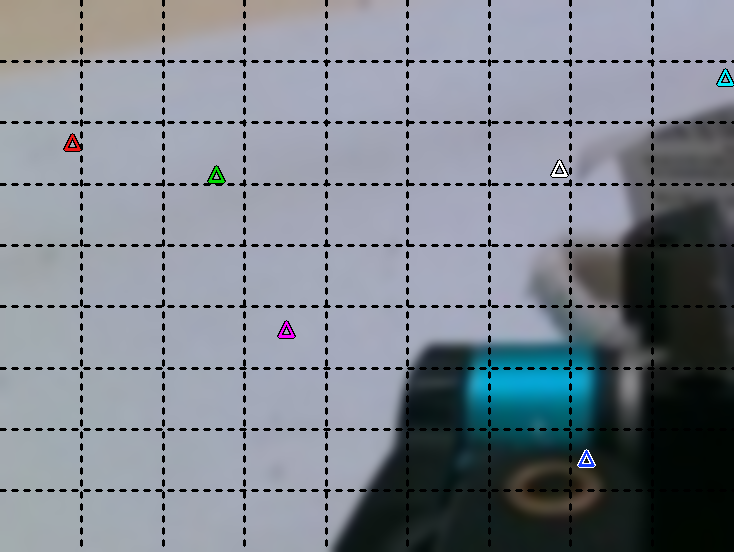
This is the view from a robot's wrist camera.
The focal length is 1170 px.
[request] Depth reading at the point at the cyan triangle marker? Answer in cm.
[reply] 31.4cm.
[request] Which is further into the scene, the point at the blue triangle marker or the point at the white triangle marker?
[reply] The point at the white triangle marker.
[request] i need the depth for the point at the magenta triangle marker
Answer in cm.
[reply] 25.0cm.
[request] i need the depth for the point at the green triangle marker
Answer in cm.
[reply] 28.3cm.
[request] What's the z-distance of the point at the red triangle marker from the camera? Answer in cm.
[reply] 29.0cm.
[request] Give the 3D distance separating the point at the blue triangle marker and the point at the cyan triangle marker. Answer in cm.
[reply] 26.6cm.
